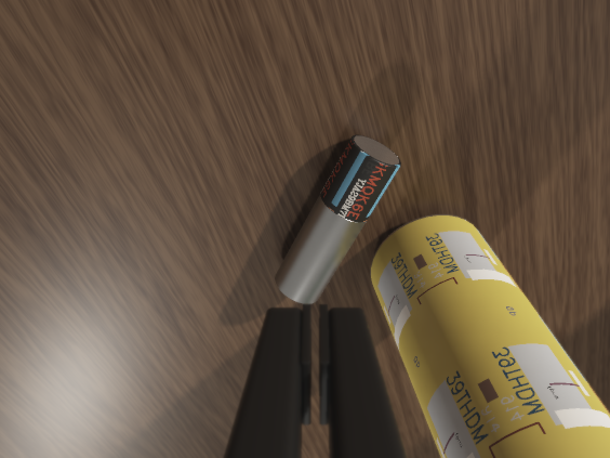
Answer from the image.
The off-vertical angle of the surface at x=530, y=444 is 0°.
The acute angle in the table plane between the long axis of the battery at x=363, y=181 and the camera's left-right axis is 64°.
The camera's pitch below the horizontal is 52°.
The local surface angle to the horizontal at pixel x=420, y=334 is 90°.
